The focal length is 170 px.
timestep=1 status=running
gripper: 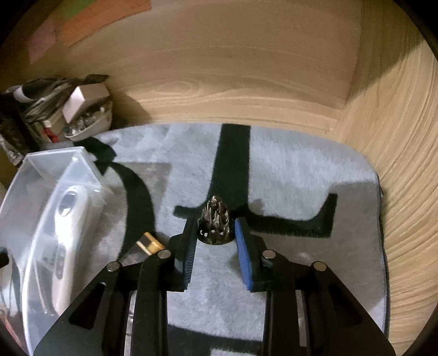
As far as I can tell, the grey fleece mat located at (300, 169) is 17.8 centimetres from the camera.
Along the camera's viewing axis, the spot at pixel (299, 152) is 18.8 centimetres out.
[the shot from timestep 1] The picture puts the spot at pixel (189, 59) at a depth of 20.3 centimetres.
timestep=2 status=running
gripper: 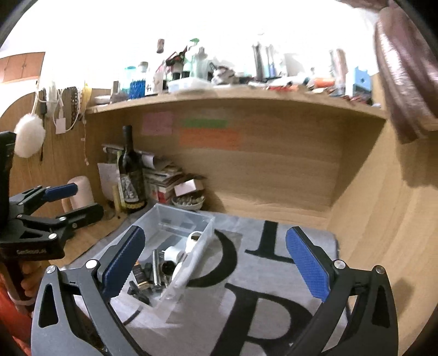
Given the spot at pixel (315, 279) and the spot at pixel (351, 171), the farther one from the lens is the spot at pixel (351, 171).
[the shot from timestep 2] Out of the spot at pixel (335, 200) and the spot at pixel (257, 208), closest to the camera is the spot at pixel (335, 200).
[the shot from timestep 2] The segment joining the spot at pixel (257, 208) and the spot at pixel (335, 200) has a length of 25.7 centimetres.
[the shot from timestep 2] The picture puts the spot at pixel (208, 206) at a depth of 59.1 centimetres.
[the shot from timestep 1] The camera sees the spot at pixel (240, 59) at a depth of 19.5 centimetres.
